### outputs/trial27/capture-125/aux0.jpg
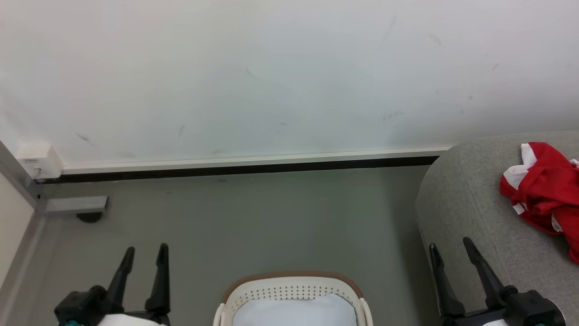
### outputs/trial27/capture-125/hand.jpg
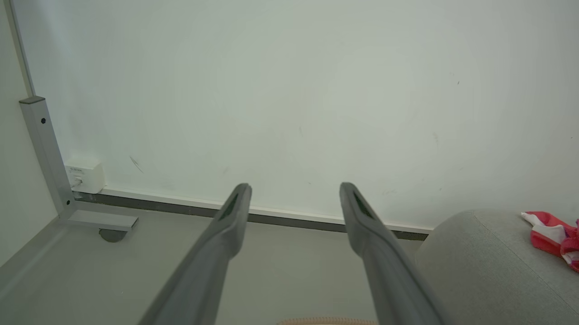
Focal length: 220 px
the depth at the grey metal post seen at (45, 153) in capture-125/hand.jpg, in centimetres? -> 46.9 cm
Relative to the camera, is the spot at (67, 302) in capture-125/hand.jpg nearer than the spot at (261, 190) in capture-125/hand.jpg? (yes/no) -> yes
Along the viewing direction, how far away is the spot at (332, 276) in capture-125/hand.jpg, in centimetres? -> 68.2 cm
